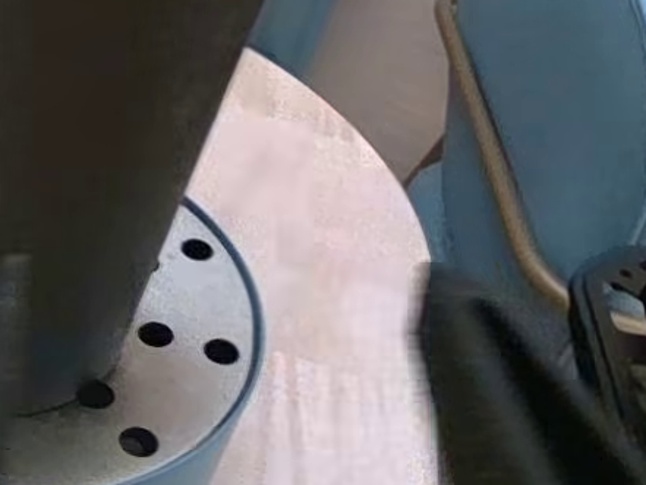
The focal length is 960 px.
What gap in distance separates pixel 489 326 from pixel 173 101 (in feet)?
0.214

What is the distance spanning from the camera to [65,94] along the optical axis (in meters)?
0.139

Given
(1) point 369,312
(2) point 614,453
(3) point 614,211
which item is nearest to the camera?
(2) point 614,453

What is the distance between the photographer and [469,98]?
3.269ft

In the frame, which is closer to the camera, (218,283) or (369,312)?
(218,283)

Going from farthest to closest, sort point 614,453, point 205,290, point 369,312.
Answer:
point 369,312
point 205,290
point 614,453

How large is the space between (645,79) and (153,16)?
0.598 m

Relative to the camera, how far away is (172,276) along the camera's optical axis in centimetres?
24.0

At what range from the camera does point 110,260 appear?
0.170 metres

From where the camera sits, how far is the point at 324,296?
33.2cm

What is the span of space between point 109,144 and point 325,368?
16.7 cm

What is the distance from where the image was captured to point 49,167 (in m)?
0.148

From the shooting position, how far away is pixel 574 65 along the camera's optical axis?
0.780 meters

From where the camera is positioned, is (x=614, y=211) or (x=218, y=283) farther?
(x=614, y=211)

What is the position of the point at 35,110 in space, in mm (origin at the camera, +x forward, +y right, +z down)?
(140, -44, -20)

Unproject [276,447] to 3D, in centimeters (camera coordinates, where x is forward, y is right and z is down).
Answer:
(27.1, -1.4, 5.9)

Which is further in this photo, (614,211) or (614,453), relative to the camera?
(614,211)

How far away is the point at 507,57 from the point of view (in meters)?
0.918

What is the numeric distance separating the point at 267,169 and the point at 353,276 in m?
0.064

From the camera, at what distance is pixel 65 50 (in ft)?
0.441

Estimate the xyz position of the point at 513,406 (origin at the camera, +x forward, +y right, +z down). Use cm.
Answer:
(10.4, 1.9, 1.7)

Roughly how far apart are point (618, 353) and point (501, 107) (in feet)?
1.659

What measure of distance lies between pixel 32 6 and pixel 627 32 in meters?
0.634
